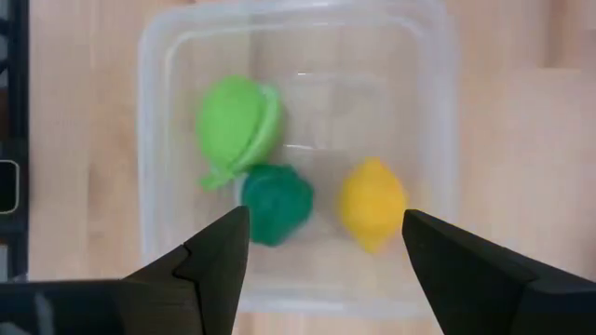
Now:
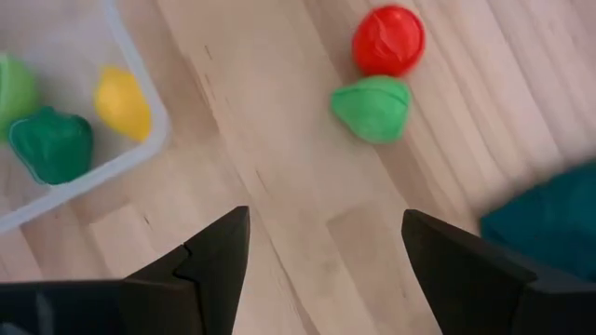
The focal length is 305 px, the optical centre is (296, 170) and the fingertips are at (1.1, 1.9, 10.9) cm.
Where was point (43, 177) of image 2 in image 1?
[254, 233]
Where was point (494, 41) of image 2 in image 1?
out of view
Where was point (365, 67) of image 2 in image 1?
out of view
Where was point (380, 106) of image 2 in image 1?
out of view
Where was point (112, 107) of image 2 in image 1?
[357, 213]
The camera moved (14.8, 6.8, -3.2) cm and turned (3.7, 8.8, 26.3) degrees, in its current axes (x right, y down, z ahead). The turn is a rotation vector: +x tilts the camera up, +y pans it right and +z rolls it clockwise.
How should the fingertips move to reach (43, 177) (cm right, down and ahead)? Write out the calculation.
Same point in image 1: (254, 233)
Lens distortion: small
With the camera's turn undone = (254, 233) rotated by (-3.7, -8.8, -26.3) degrees = (244, 279)
Parallax in x = 244 − 43 = 201 px
Pixels from centre = 244 − 296 = -52 px
Depth = (focal length × move right − pixels from centre × move ahead) ÷ parallax = (305 × 14.8 − (-52) × (-3.2)) ÷ 201 = (4514 − 166.4) ÷ 201 = 4347.6 ÷ 201 = 21.6 cm
Right of the camera ≈ -18.2 cm
Down from the camera ≈ 0.5 cm
From the fingertips = (right, down, depth) − fingertips = (-18.2, 0.5, 21.6) − (1.1, 1.9, 10.9) = (-19.3, -1.4, 10.7) cm
Would the fingertips close on that exact spot? no
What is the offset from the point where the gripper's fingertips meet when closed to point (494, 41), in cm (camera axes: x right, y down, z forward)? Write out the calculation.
Same point in image 1: out of view, so can't triangulate
Depth by eye ≈ 26.3 cm
Right of the camera ≈ 17.4 cm
Down from the camera ≈ -11.3 cm
From the fingertips = (right, down, depth) − fingertips = (17.4, -11.3, 26.3) − (1.1, 1.9, 10.9) = (16.3, -13.2, 15.4) cm
Would the fingertips close on that exact spot? no
